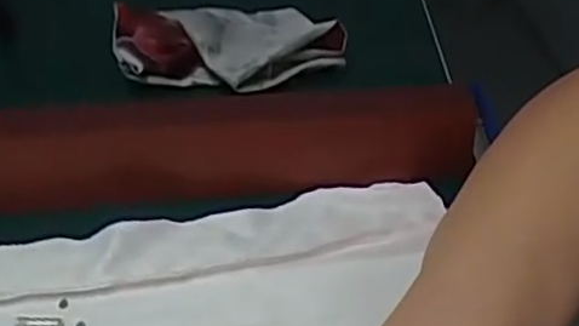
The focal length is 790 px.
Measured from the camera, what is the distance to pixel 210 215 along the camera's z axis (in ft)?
1.139

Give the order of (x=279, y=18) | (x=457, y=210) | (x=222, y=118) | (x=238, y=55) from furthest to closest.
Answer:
(x=279, y=18)
(x=238, y=55)
(x=222, y=118)
(x=457, y=210)

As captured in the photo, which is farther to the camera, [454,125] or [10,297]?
[454,125]

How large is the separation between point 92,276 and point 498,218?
15.7 cm

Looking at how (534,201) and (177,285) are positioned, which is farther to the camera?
(177,285)

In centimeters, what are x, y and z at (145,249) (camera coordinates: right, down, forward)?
(-5.7, 3.5, 32.8)

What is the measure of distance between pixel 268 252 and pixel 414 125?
3.45 inches

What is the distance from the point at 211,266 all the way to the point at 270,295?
0.093 feet

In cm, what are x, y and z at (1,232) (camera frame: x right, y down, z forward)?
(-11.7, 2.8, 34.3)

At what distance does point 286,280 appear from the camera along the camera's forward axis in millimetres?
310

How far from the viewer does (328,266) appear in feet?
1.038

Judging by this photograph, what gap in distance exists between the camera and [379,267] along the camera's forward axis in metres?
0.315

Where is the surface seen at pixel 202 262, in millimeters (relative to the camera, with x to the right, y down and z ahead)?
(-34, 39, 320)

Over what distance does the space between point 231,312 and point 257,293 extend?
0.012m

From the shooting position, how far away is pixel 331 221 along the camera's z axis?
334mm

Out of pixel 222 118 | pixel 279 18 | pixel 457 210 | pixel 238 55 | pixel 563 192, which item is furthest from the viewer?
pixel 279 18

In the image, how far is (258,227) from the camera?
34.1cm

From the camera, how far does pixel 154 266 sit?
320 mm

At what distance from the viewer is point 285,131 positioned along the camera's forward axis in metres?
0.345

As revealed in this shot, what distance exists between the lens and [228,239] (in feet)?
1.098

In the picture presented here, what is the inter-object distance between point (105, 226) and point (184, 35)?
15.7cm

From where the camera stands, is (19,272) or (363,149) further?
(363,149)

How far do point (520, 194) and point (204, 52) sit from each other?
0.733ft
